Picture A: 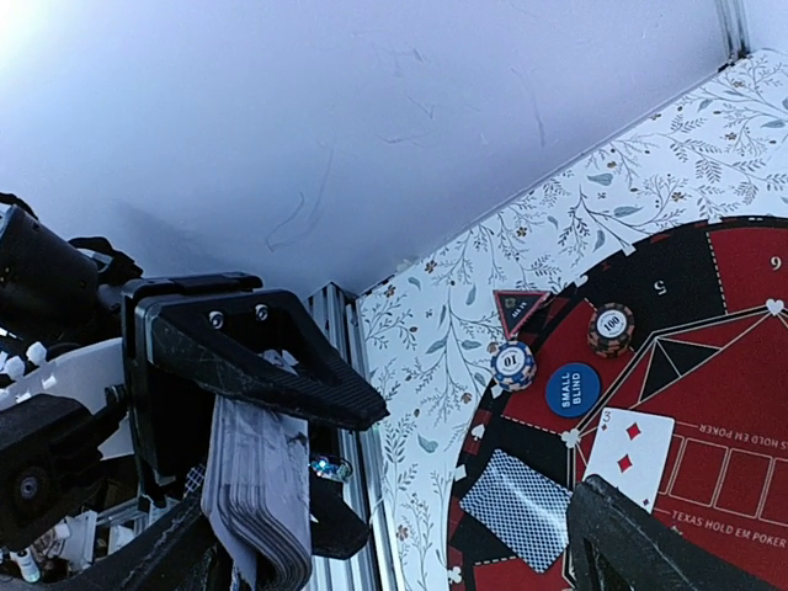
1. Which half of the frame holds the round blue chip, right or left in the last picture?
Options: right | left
right
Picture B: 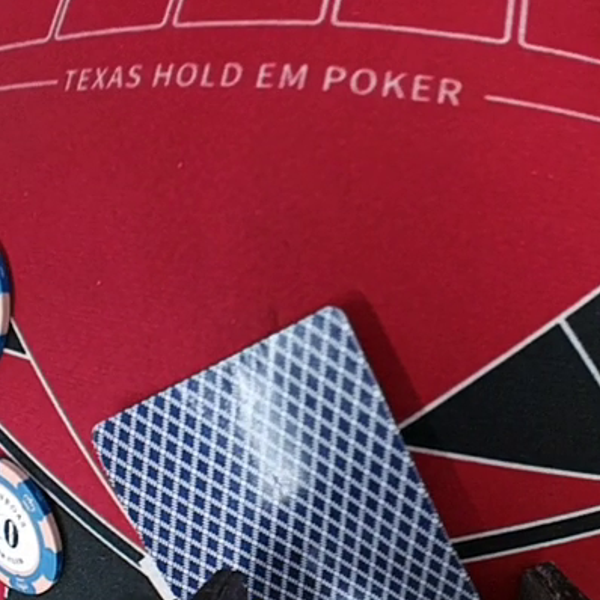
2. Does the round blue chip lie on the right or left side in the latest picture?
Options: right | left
left
